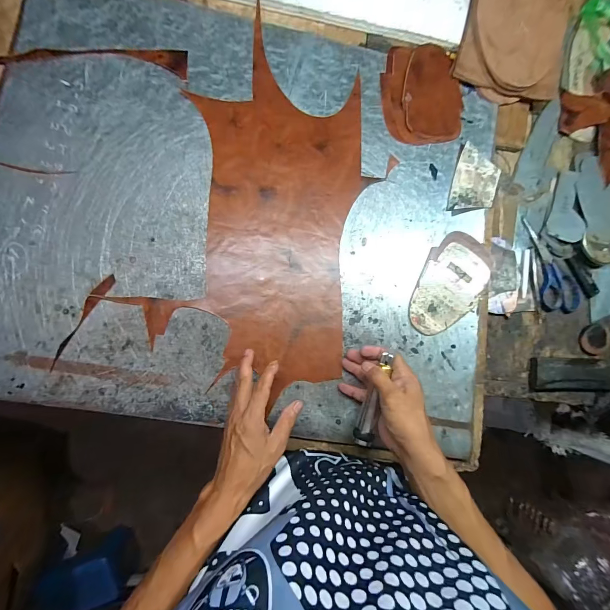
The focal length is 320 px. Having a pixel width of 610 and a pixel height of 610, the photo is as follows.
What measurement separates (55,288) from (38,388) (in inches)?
5.31

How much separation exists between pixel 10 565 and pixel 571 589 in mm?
1897

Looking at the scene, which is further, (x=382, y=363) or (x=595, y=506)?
(x=595, y=506)

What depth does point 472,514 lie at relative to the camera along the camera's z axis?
1.115 ft

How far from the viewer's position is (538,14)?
51.9 centimetres

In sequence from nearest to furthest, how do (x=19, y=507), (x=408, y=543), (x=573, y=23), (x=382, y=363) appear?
1. (x=408, y=543)
2. (x=382, y=363)
3. (x=573, y=23)
4. (x=19, y=507)

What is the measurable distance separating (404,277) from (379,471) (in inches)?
10.97

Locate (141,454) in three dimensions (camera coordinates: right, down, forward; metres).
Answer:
(-0.753, 0.685, 1.458)

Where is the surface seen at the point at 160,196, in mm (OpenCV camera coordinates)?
(-213, -160, 467)

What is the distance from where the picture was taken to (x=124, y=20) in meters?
0.48

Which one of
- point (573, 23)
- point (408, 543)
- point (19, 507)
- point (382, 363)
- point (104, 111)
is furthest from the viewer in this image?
point (19, 507)

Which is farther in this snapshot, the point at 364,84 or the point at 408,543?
the point at 364,84

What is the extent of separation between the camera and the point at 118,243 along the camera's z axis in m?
0.46

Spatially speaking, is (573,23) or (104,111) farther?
(573,23)

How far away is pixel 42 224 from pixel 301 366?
1.367 ft

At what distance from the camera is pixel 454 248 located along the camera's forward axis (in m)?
0.51

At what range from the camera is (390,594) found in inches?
9.16

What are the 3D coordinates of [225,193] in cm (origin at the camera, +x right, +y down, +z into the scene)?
(-11.9, -16.7, 47.7)

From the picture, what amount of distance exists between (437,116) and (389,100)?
0.08m

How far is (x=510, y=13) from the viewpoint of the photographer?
20.35 inches

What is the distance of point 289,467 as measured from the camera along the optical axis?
1.353 feet

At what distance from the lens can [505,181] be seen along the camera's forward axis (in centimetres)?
56.2

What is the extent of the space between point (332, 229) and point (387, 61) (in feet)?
1.00
